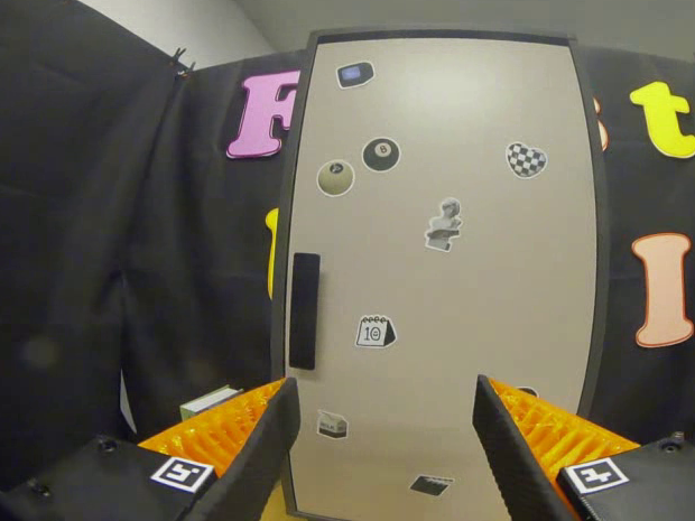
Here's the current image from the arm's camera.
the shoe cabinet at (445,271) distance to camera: 15 inches
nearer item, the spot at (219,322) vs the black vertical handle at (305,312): the black vertical handle at (305,312)
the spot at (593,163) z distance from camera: 13 inches
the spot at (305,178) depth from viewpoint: 17 inches
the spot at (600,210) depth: 13 inches
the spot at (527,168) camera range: 14 inches
